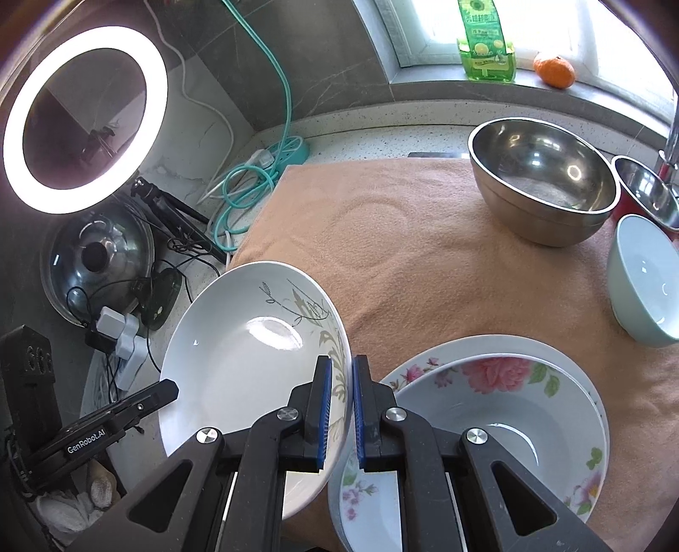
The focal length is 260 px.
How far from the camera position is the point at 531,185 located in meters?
0.18

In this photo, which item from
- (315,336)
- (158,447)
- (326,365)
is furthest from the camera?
(158,447)

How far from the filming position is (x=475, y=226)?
0.714ft

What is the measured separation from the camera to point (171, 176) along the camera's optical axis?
389 millimetres

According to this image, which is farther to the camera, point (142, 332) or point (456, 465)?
point (142, 332)

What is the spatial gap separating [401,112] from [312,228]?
289mm

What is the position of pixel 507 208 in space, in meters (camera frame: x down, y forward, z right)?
(-0.065, 0.160, 0.124)

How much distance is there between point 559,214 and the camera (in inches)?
4.84

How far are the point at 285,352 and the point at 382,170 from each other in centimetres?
25.3

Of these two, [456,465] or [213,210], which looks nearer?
[456,465]

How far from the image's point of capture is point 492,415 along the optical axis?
0.14m

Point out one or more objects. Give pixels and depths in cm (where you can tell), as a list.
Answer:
- floral bowl [501,407]: 13.6 cm
- green bottle [486,43]
- pale blue bowl [645,284]
- large steel bowl [542,182]: 17.9 cm
- pot lid [98,263]
- floral plate [369,488]: 13.6 cm

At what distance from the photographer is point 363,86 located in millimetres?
356

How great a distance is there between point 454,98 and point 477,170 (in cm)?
28.0

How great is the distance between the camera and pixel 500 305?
17.9cm

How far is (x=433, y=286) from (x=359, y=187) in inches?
6.48

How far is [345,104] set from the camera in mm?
405

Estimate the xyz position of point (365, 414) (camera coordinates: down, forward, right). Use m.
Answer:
(0.040, 0.082, 0.008)
